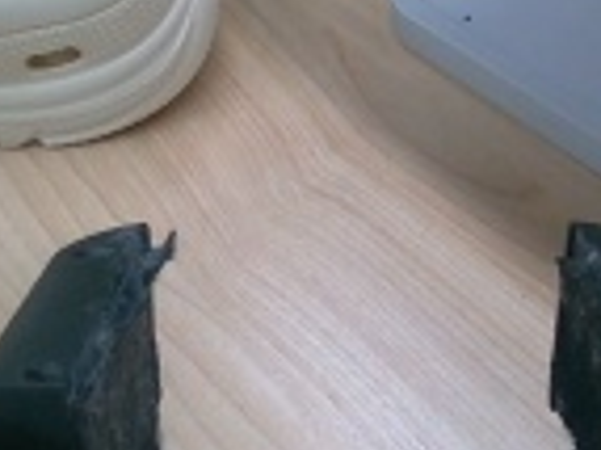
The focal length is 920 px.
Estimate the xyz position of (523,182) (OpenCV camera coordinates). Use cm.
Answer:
(6.5, -1.2, 26.7)

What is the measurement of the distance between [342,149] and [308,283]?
0.050 metres

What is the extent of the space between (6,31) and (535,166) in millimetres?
161

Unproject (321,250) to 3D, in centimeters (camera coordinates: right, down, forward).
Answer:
(0.6, 0.7, 26.1)

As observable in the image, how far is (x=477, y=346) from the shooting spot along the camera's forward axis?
0.236 m

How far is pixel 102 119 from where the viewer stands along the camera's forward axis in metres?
0.291

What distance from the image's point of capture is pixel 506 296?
0.244 meters

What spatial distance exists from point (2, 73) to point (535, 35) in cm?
16.7

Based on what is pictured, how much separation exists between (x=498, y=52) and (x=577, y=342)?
0.204 metres

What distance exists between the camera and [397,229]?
0.262 m

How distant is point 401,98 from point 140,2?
86 millimetres

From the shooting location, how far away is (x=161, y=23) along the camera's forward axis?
0.911 ft

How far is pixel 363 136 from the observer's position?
0.938 ft

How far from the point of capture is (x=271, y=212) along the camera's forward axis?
0.271 meters

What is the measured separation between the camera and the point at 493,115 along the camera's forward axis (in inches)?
11.22

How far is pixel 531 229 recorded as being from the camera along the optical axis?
257 mm

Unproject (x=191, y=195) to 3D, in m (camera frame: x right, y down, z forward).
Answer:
(-0.033, -0.009, 0.280)

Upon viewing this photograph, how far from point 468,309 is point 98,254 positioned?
164mm
